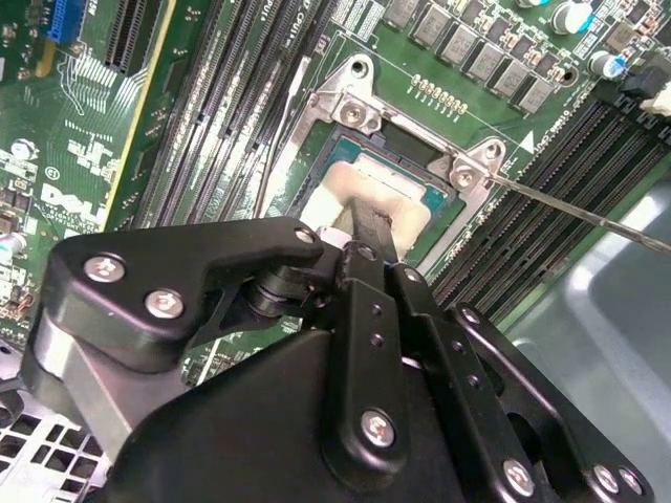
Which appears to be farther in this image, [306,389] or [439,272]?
[439,272]

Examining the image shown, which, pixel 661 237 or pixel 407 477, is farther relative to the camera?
pixel 661 237

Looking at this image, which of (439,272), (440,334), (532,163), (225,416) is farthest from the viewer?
(439,272)

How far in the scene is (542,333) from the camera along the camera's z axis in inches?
7.05

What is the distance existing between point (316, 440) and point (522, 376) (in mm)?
65

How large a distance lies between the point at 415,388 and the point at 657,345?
0.10 metres

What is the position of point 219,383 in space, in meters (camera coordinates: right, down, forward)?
(-0.019, 0.022, 0.068)

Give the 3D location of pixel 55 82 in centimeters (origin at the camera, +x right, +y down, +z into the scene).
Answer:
(-9.5, -5.7, 14.0)

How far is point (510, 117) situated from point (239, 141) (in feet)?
0.32

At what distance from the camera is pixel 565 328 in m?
0.17

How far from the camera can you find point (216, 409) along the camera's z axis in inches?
2.45

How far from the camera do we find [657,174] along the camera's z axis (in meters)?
0.16

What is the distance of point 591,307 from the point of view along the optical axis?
0.538 feet

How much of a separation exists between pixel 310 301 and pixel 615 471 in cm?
8.0

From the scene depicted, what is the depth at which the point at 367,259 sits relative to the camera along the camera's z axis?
0.12m

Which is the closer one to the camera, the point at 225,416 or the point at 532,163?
the point at 225,416

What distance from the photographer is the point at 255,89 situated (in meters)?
0.14

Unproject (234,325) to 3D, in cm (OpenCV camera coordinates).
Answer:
(-2.5, 2.0, 10.6)

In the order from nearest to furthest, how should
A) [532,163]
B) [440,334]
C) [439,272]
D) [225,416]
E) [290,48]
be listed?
1. [225,416]
2. [440,334]
3. [290,48]
4. [532,163]
5. [439,272]

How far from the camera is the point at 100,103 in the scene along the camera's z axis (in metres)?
0.14

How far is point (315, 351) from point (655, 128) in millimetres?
135

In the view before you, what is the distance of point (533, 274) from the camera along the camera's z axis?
0.582ft
